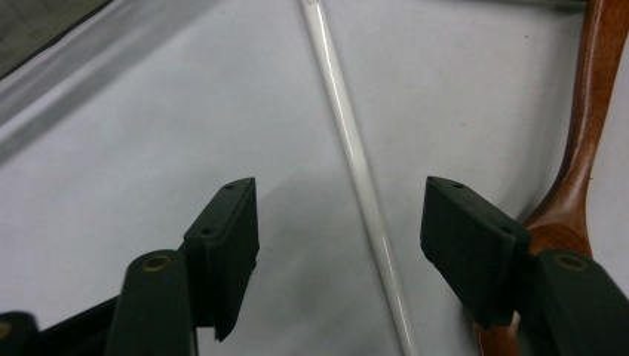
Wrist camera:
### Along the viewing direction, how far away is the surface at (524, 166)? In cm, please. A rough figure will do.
13 centimeters

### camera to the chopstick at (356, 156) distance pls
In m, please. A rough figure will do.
0.13 meters

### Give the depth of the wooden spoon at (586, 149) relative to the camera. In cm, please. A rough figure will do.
11 centimeters

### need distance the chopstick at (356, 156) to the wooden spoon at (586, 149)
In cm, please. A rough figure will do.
8 centimeters

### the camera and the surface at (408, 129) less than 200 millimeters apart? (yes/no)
yes

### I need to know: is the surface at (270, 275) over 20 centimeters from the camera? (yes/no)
no

